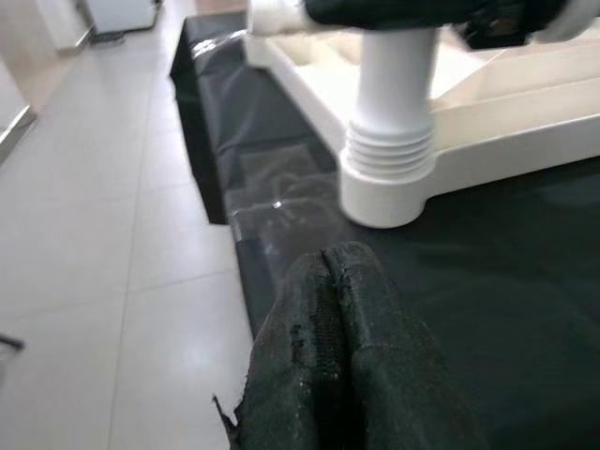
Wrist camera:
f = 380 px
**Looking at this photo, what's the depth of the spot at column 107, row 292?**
1.017 m

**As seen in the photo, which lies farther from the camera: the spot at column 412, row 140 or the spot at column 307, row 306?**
the spot at column 412, row 140

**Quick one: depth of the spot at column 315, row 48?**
0.414 m

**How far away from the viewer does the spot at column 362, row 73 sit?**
0.197 m

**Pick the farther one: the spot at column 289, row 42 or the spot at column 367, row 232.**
the spot at column 289, row 42

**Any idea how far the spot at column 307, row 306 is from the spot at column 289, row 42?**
0.410 m

